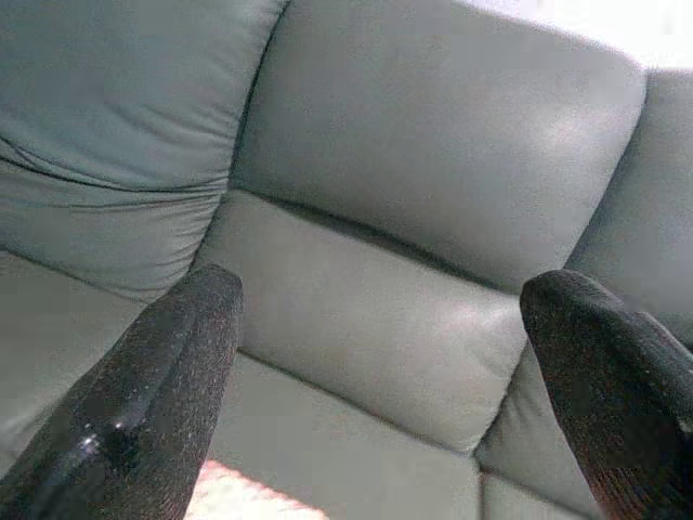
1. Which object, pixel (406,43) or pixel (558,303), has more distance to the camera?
Pixel (406,43).
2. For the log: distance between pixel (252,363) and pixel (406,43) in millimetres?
~485 mm.
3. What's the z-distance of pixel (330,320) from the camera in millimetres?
~626 mm.
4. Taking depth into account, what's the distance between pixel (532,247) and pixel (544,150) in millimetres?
~128 mm.
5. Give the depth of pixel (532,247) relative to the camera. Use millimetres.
~589 mm.
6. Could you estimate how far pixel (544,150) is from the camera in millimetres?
~549 mm.
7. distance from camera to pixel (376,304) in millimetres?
~627 mm.
